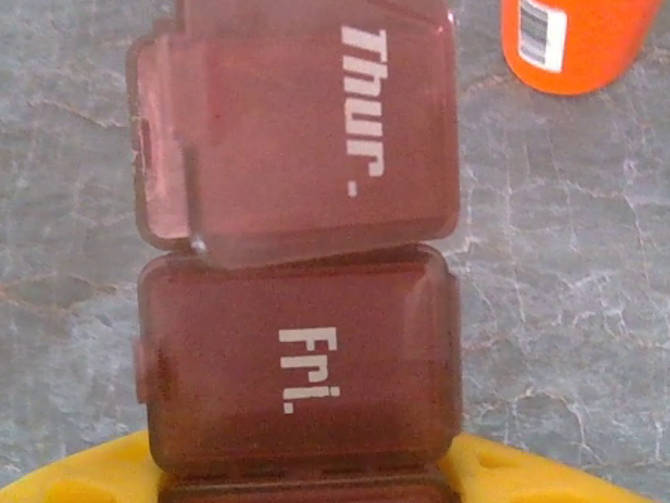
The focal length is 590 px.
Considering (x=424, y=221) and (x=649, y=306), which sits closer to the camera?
(x=424, y=221)

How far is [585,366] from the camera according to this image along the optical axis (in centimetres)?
20.9

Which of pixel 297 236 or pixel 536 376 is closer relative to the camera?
pixel 297 236

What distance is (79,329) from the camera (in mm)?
270

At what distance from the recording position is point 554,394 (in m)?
0.211

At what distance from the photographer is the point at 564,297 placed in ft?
0.705

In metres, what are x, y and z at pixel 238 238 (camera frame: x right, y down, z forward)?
(-0.012, -0.002, 0.070)

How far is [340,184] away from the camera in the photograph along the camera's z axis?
70mm

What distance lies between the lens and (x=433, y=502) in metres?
0.074

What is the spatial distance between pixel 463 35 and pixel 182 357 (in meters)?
0.213

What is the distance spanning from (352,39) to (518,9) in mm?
138

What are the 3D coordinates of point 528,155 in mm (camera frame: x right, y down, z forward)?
(75, -37, 227)

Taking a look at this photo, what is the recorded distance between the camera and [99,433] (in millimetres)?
258

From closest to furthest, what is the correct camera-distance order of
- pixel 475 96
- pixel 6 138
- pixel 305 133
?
pixel 305 133 → pixel 475 96 → pixel 6 138

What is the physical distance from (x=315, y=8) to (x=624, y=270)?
0.595ft

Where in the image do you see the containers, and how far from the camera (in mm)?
[294, 366], 71 mm

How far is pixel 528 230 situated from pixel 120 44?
0.218m

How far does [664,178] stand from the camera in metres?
0.212
